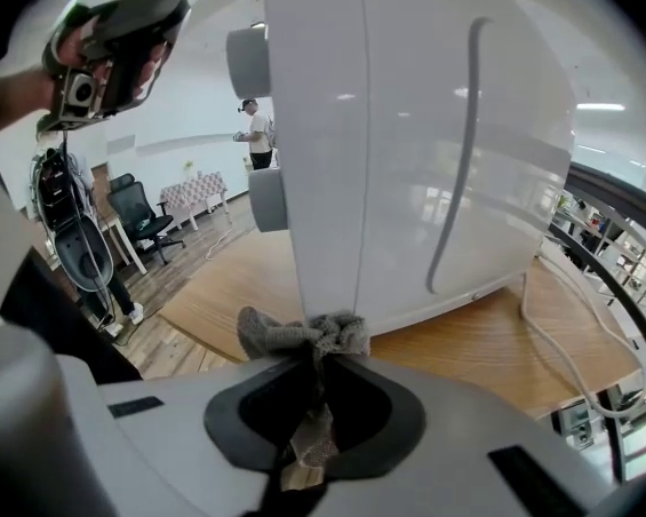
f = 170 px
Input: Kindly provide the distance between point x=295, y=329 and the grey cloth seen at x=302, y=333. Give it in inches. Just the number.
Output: 0.2
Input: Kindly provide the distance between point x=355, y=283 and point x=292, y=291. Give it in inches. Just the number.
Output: 4.4
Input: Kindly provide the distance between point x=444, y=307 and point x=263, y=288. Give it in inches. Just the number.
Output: 7.5
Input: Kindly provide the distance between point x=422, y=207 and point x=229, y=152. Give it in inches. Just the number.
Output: 173.8
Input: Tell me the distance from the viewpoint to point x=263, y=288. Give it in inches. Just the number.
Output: 7.9
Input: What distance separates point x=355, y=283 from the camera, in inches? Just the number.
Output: 3.9
